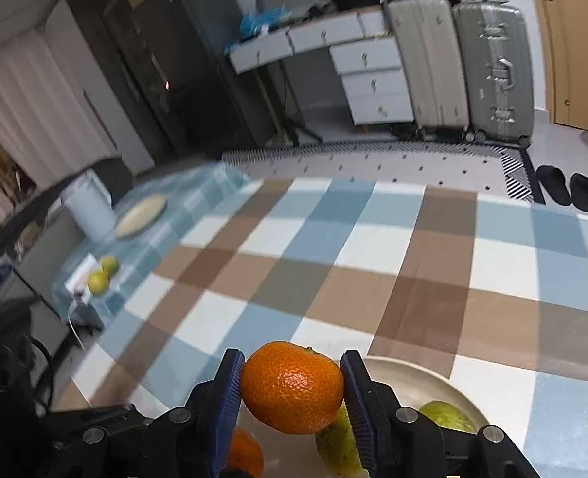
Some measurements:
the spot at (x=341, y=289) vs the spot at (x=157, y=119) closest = The spot at (x=341, y=289).
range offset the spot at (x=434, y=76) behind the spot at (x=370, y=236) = 0.96 meters.
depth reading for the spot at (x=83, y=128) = 2.65 meters.
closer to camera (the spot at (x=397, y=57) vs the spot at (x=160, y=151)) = The spot at (x=397, y=57).
